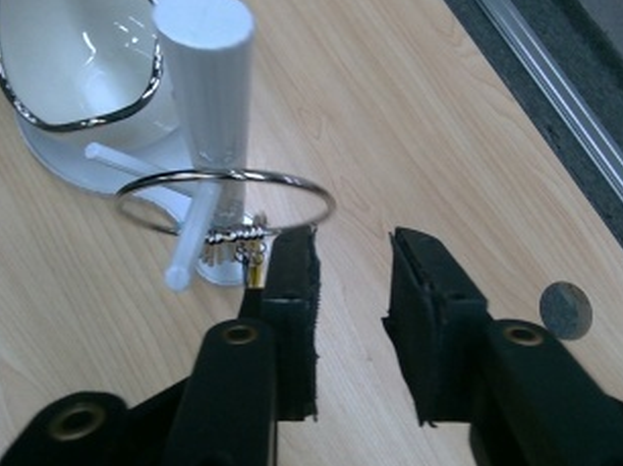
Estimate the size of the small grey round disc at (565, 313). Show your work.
Real size ≈ 4.8 cm
Edge pixels: (565, 281), (565, 338)
Apparent size = 338 - 281 = 57 px
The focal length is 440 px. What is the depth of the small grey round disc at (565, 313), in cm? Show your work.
Distance = focal length · real size / apparent size = 440 · 4.8 / 57 = 37.1 cm
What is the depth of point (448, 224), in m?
0.370
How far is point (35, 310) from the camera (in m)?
0.304
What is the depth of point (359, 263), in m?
0.351
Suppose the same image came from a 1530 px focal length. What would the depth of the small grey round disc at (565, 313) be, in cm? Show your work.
Distance = focal length · real size / apparent size = 1530 · 4.8 / 57 = 128.8 cm
